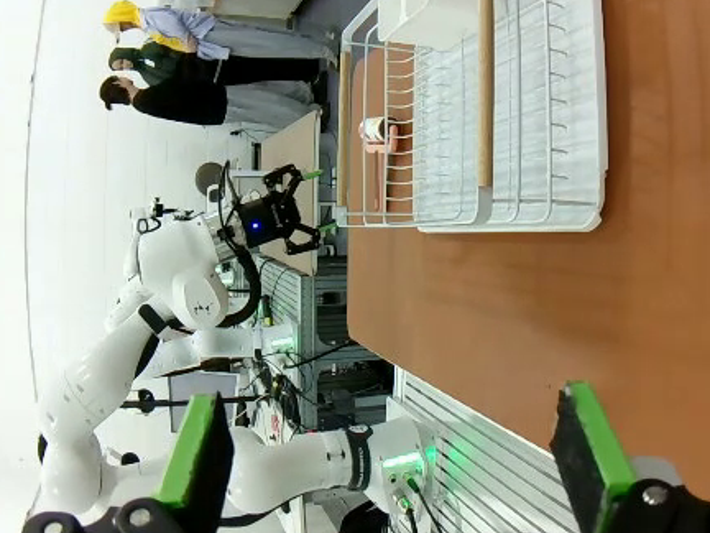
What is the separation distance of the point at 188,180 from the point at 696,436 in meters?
3.63

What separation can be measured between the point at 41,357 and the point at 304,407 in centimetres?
213.0

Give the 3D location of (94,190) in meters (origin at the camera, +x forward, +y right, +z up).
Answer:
(3.512, -1.655, 0.474)

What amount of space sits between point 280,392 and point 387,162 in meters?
1.69

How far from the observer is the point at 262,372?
2.80 meters

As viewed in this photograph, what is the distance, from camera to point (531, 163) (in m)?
0.67

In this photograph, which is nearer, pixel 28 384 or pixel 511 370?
pixel 511 370

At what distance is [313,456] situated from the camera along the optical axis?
1.05 metres

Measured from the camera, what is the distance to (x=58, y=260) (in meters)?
3.45

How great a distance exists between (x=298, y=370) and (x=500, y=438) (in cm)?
146.9

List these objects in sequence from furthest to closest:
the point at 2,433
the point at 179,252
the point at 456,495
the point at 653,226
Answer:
1. the point at 2,433
2. the point at 456,495
3. the point at 179,252
4. the point at 653,226

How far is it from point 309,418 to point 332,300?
1.579 ft

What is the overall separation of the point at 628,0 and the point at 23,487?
13.542ft

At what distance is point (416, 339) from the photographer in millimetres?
992

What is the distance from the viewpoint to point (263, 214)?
95.4cm

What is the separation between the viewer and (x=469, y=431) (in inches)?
39.21

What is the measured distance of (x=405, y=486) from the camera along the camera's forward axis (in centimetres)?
109.7

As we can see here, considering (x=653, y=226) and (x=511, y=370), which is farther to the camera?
(x=511, y=370)

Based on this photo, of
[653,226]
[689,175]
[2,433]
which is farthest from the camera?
[2,433]

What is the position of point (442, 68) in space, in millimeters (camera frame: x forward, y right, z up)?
(869, 132, 303)

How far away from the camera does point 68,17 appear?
3.38 metres

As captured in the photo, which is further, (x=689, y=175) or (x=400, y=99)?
(x=400, y=99)

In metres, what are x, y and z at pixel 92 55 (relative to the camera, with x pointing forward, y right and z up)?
(3.454, -1.723, 1.353)
